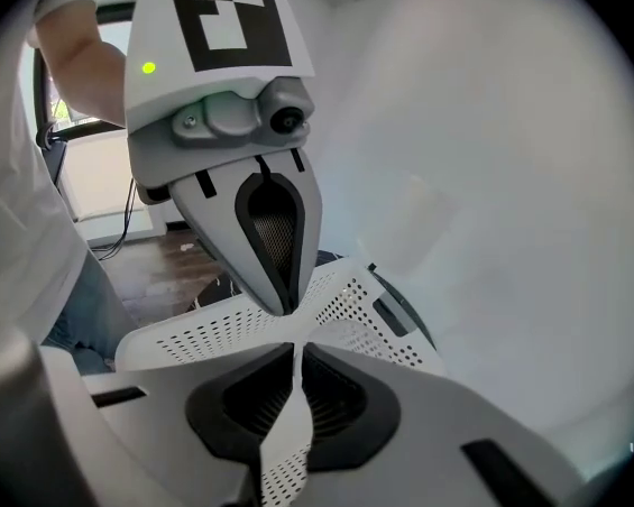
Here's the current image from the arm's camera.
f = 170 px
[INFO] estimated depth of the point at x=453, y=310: 0.494 metres
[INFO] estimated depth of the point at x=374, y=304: 0.283 metres
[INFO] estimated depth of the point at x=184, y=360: 0.173 metres
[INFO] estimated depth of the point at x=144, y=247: 1.045 metres
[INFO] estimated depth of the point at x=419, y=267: 0.329 metres
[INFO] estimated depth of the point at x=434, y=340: 0.540 metres
